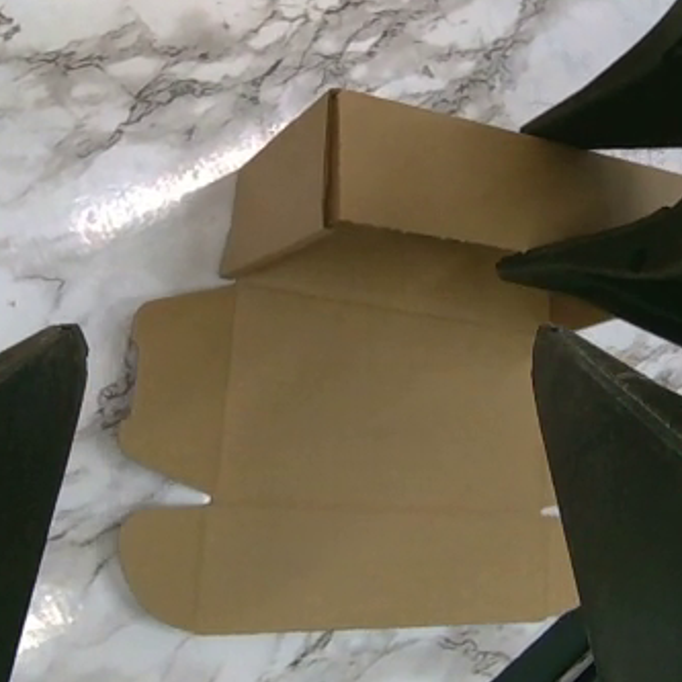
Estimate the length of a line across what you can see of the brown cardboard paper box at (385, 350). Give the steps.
True size ≈ 21.9 cm
Opposite edges: (312, 628), (447, 117)
Size in pixels = √((447 − 312)² + (628 − 117)²) = 529 px
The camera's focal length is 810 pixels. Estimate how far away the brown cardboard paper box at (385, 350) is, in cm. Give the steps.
Distance from the camera = focal length × true size / size in pixels = 810 × 21.9 / 529 = 33.5 cm
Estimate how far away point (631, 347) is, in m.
0.44
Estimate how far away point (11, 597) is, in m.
0.12
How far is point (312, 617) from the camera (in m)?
0.34
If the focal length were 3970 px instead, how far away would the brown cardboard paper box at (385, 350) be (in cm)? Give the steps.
Distance from the camera = focal length × true size / size in pixels = 3970 × 21.9 / 529 = 164.4 cm
